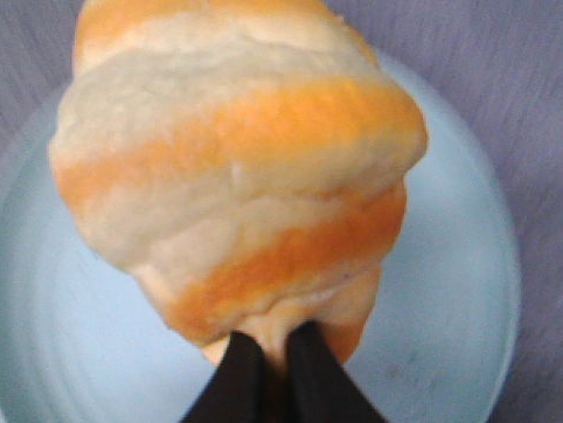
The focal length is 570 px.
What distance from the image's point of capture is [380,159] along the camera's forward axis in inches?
4.61

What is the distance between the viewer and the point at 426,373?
8.64 inches

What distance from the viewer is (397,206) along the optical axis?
0.127 metres

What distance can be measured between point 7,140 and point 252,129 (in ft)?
0.672

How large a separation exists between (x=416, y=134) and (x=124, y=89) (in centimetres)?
6.2

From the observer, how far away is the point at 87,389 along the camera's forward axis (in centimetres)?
22.0

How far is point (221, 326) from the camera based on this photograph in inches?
4.47

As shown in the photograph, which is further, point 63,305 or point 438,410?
point 63,305

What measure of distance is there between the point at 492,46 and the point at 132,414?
24.6 centimetres

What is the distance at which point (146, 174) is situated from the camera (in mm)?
108

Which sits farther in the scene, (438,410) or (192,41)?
(438,410)

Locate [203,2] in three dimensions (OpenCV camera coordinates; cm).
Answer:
(-1.7, -4.5, 12.4)

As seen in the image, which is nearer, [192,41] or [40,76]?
[192,41]

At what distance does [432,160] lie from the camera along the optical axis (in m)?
0.246

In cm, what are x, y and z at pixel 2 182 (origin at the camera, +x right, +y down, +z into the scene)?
(-11.3, -1.2, 23.3)

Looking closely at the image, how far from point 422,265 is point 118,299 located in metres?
0.126

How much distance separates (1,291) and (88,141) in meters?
0.143

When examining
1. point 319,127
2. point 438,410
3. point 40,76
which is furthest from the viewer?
point 40,76

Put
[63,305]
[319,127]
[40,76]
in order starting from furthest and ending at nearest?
[40,76], [63,305], [319,127]

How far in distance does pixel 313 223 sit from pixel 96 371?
5.77 inches

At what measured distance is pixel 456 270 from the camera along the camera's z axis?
9.05 inches

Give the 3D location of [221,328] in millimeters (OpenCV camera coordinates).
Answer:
(-12, 23, 114)

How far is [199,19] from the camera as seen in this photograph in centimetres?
12.3
